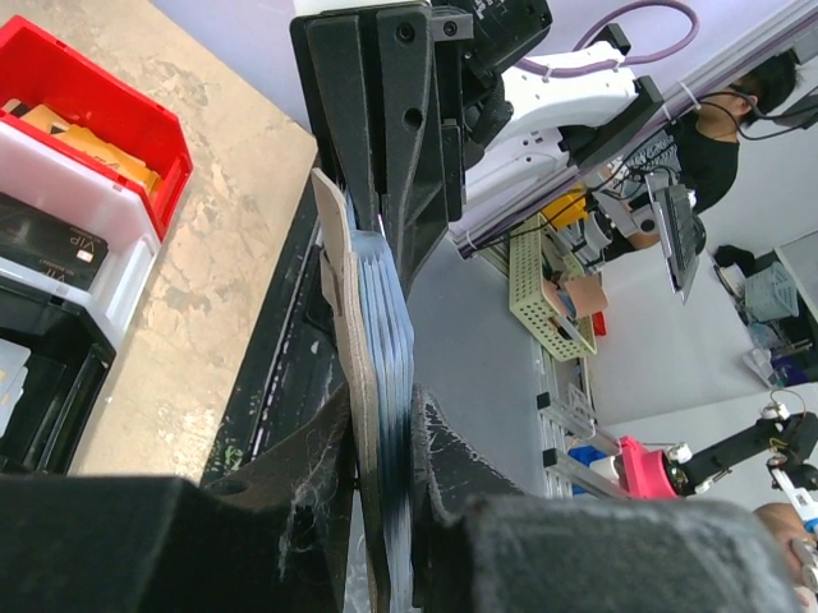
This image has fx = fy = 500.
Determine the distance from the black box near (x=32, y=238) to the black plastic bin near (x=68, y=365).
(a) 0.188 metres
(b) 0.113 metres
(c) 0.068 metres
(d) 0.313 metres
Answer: b
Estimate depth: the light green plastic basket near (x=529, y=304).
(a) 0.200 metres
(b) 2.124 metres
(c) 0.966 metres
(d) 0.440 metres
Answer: c
